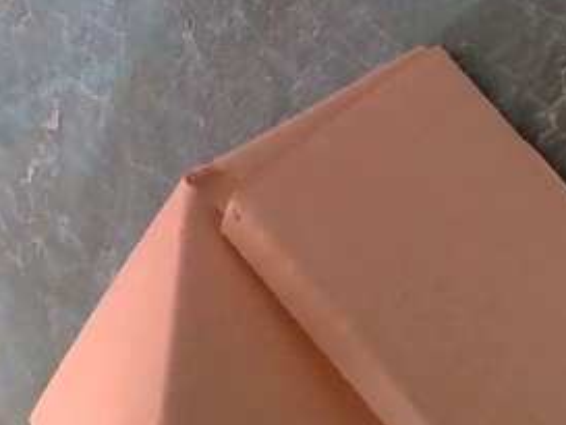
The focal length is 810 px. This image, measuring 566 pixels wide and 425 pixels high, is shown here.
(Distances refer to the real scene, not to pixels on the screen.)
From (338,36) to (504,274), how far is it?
0.145 feet

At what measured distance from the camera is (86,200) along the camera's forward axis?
209 mm

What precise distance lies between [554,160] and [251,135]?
5.9 centimetres

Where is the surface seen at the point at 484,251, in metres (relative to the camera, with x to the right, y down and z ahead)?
(0.025, 0.005, 0.102)

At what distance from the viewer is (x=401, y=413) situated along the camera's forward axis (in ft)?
0.302

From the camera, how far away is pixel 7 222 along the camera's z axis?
0.843ft

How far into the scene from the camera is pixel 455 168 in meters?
0.105

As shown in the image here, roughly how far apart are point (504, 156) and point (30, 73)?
0.421ft

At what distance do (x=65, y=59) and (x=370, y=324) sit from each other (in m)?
0.114

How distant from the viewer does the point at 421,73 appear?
107 mm

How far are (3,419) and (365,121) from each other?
1.192 feet

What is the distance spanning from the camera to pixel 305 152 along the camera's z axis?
0.325ft

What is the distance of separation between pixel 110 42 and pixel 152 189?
3.5 cm

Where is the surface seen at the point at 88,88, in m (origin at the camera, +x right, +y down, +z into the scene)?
(-0.043, -0.028, 0.179)

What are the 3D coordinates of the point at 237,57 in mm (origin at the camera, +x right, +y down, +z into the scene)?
(-8, -27, 140)

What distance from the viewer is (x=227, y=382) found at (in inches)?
3.60

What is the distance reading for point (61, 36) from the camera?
0.176m

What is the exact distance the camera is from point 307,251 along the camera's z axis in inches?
3.71
